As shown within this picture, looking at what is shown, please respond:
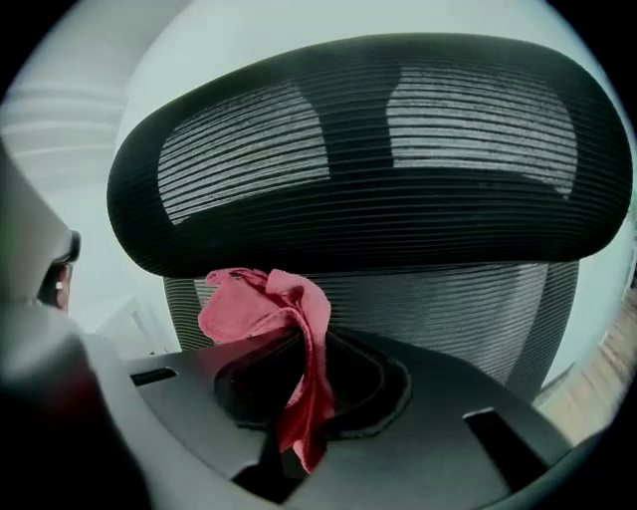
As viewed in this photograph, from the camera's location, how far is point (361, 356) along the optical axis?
2.56 inches

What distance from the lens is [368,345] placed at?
72 mm

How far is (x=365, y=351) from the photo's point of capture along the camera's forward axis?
0.219ft

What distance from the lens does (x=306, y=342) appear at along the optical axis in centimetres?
9.6

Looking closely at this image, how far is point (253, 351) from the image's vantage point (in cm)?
6.3

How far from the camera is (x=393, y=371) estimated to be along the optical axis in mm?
50

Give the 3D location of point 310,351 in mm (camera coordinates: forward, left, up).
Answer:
(98, 7, -71)

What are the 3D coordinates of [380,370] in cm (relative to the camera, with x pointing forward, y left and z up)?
(5.2, -2.6, -5.0)

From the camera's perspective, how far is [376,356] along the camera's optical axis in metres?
0.061

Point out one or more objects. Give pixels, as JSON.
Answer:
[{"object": "red cloth", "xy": [274, 320]}]

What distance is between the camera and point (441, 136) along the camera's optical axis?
0.065 m
